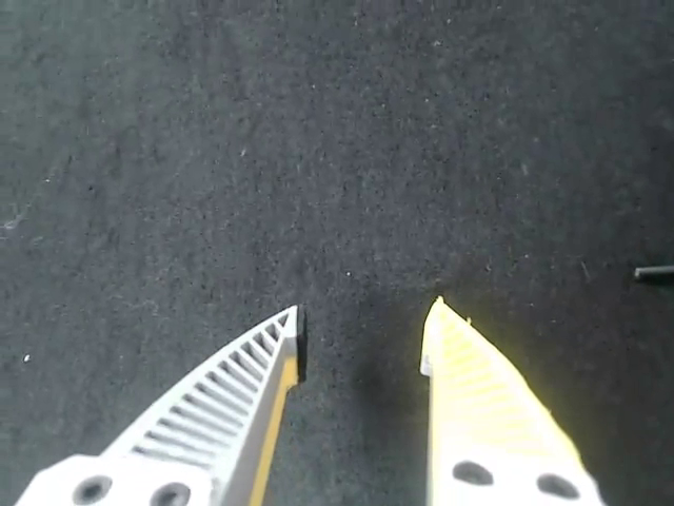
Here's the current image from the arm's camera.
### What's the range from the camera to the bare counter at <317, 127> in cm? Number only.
16.1

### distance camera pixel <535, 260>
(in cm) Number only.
13.8

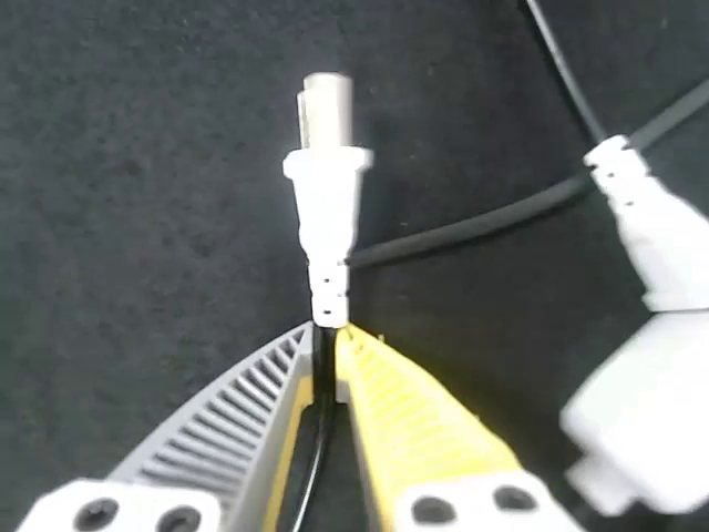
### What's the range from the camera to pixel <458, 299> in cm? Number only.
11.9

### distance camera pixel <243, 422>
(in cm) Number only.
9.4

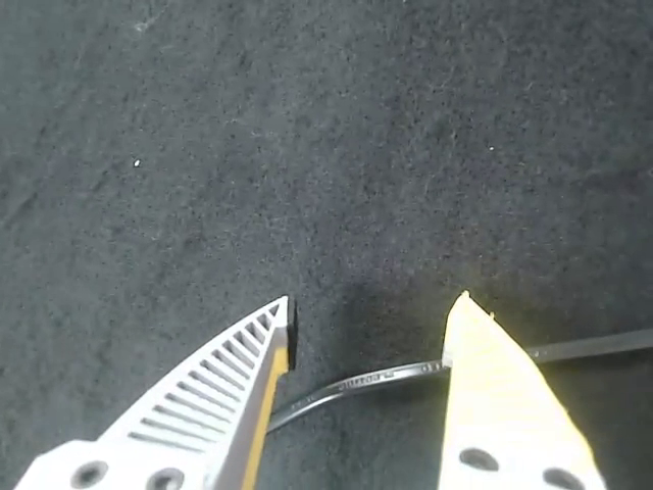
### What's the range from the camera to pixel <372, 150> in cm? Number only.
14.5

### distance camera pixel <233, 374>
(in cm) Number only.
9.7

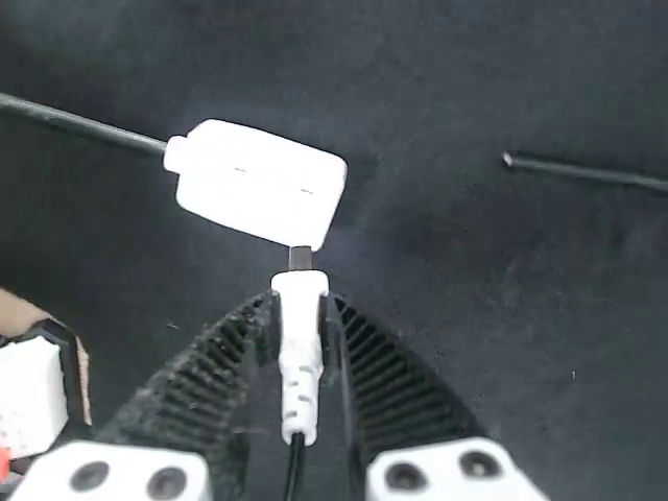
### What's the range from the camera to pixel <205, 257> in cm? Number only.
18.5

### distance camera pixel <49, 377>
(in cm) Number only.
20.4

